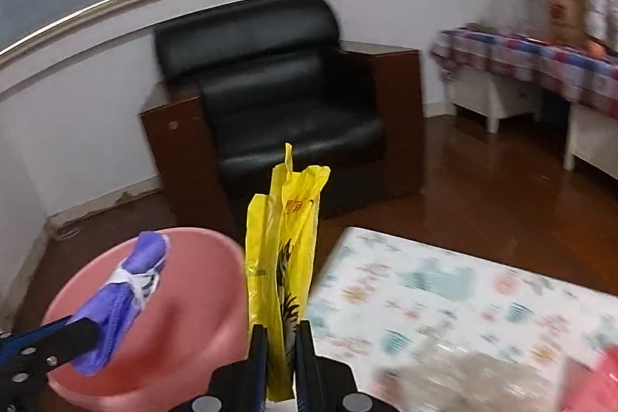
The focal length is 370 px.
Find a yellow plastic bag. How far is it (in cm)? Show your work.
Pixel: (283, 218)
Edge pixels: (246, 266), (311, 277)
Size in the image = sqrt((311 - 246)^2 + (277 - 266)^2) = 66 px
Real size ≈ 2.3 cm
Depth = focal length * real size / size in the image = 370 * 2.3 / 66 = 12.9 cm
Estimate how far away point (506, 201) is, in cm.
117.8
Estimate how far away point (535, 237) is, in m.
1.000
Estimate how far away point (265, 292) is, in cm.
12.4
